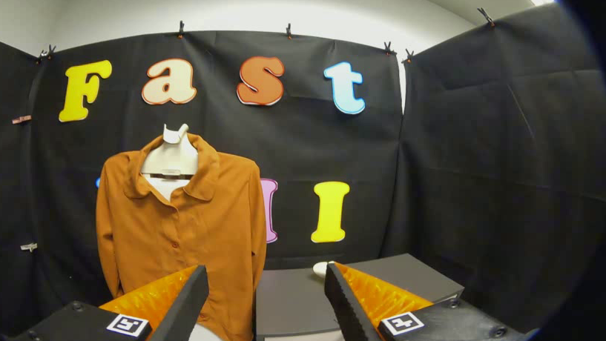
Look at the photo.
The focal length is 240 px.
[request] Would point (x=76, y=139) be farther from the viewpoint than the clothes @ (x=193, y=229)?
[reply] yep
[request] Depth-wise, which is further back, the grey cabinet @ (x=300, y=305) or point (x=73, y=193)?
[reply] point (x=73, y=193)
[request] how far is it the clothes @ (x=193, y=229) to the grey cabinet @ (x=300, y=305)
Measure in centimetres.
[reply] 31.9 cm
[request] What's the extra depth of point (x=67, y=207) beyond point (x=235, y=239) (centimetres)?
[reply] 14.7 cm
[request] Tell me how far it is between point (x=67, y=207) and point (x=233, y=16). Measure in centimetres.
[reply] 127.8 cm
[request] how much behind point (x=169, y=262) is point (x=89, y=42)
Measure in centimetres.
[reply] 21.5 cm
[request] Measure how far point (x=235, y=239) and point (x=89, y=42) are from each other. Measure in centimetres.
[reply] 130.7 cm
